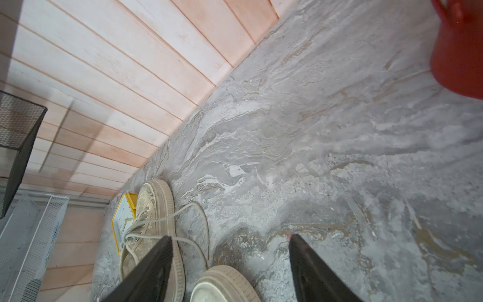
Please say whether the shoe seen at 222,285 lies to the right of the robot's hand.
no
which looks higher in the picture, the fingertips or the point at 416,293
the fingertips
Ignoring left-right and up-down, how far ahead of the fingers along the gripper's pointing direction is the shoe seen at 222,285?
4.5cm
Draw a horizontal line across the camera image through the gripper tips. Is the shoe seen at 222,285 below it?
yes
